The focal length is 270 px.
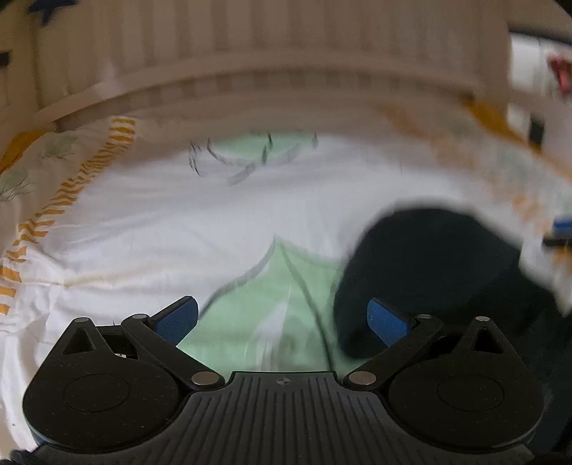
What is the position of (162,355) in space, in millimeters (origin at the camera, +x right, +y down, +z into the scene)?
(-36, 35, 69)

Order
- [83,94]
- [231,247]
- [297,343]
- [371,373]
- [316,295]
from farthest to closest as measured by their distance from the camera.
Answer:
[83,94] > [231,247] > [316,295] > [297,343] > [371,373]

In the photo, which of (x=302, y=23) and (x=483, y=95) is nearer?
(x=302, y=23)

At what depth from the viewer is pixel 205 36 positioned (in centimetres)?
65.8

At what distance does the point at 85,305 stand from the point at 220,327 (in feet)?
0.50

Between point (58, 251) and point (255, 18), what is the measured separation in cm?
85.7

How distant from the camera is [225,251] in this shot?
10.73 inches

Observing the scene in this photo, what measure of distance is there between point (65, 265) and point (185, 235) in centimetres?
17.0

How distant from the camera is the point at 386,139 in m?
0.56

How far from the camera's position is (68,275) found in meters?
0.24

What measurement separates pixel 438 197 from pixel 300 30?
0.74 m

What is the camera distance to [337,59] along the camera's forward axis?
2.412 feet

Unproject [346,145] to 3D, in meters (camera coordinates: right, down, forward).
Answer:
(0.128, -0.188, 0.507)

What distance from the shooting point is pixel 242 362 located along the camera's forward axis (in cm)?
17.8

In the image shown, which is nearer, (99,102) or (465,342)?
(465,342)

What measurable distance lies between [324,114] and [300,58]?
251mm

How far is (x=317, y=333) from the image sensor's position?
199 millimetres

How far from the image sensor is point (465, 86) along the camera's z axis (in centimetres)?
78.5

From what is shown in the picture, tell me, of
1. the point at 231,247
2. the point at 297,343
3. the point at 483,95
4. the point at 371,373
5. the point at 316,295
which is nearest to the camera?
the point at 371,373

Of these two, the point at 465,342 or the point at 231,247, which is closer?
the point at 465,342

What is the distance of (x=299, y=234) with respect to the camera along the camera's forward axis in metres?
0.29

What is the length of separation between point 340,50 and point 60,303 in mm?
994

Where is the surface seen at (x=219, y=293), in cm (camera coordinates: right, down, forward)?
(-5.9, 5.1, 23.9)
